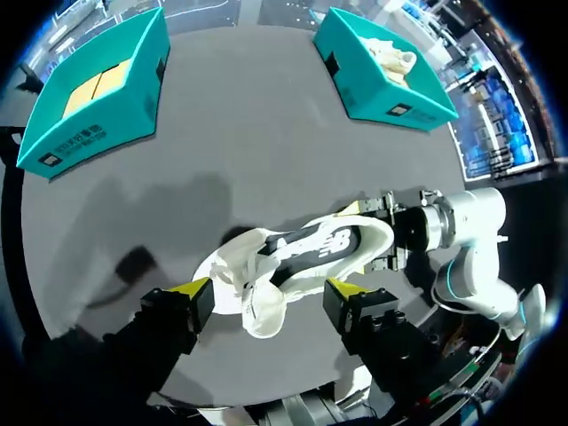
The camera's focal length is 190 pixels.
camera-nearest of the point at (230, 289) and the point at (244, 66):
the point at (230, 289)
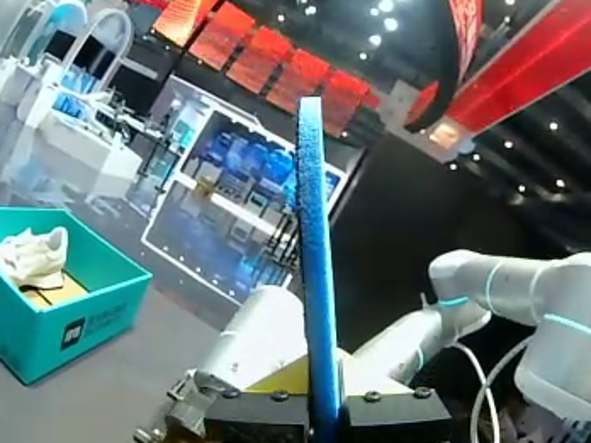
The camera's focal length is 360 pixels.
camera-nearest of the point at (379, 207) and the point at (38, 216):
the point at (38, 216)
